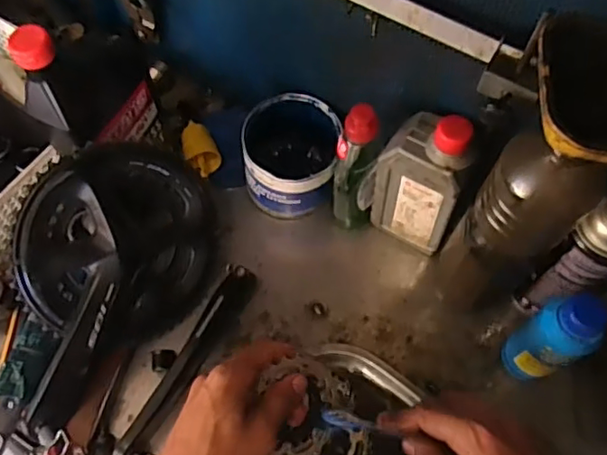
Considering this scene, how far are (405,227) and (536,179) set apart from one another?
0.202 m

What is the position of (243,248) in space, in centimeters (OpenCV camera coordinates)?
(-6.6, 2.3, 63.0)

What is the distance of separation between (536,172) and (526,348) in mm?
180

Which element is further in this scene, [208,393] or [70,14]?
[70,14]

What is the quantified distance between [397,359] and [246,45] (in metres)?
0.364

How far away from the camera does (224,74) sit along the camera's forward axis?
27.44 inches

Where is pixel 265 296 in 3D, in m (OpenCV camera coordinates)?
(-0.040, 0.072, 0.605)

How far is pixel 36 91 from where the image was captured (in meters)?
0.457

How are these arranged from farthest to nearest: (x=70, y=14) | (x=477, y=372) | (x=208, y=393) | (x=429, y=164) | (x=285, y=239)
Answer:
(x=70, y=14) → (x=285, y=239) → (x=477, y=372) → (x=429, y=164) → (x=208, y=393)

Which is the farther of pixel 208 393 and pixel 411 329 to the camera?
pixel 411 329

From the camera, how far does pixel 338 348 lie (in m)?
0.551

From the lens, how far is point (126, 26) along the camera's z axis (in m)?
0.687

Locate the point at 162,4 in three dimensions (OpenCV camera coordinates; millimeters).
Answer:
(-157, -248, 643)

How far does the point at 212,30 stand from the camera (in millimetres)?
629

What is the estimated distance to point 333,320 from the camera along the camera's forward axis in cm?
59.1

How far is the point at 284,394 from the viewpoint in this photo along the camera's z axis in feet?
1.434

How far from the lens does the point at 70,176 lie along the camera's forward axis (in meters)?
0.500

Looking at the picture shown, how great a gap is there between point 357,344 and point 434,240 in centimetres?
13.1

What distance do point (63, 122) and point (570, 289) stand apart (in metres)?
0.455

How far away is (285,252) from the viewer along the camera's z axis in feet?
2.084

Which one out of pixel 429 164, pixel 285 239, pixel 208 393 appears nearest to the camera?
pixel 208 393

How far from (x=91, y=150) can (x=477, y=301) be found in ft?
1.236
